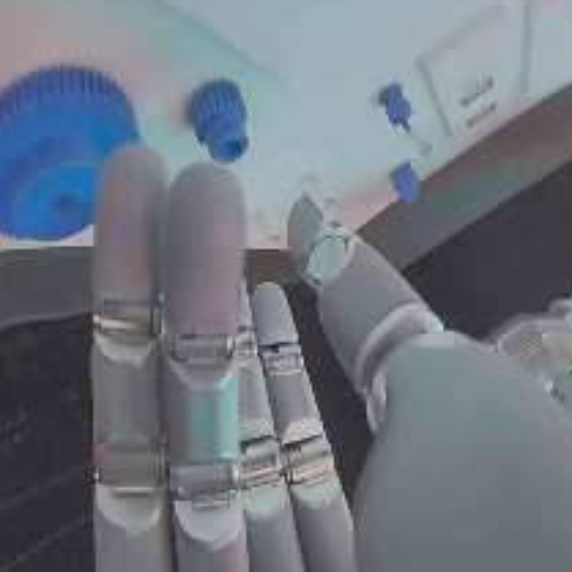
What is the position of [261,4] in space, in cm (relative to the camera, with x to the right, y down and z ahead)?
(-1.1, -7.5, 11.4)

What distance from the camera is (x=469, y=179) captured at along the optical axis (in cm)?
41.1

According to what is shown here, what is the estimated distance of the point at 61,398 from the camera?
69.5cm

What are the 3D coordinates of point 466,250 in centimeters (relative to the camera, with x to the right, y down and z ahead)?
(36.8, -7.0, 70.5)

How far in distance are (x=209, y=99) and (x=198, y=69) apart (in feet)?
0.041

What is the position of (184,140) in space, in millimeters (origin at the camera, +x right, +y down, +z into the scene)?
(-46, -52, 162)

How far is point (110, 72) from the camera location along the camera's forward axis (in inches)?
4.51

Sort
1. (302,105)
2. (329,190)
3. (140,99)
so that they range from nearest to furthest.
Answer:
(140,99), (302,105), (329,190)

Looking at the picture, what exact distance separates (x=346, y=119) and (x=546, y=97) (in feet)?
0.694

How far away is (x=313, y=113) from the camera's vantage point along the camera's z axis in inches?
7.41

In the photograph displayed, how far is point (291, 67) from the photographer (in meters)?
0.151

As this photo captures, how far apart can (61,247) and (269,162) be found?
11.5 cm

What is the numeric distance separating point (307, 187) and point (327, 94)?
0.081 meters

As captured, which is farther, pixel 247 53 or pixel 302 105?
pixel 302 105

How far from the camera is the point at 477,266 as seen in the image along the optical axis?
0.700 metres

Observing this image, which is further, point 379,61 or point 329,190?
point 329,190

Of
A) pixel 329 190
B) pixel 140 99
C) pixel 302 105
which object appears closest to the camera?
pixel 140 99

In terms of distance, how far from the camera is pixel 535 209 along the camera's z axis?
636 mm

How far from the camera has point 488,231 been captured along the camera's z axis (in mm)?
680

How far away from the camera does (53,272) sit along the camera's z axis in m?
0.185

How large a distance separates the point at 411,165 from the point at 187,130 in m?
0.211

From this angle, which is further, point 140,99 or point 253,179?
point 253,179

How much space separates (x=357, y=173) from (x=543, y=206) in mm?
583
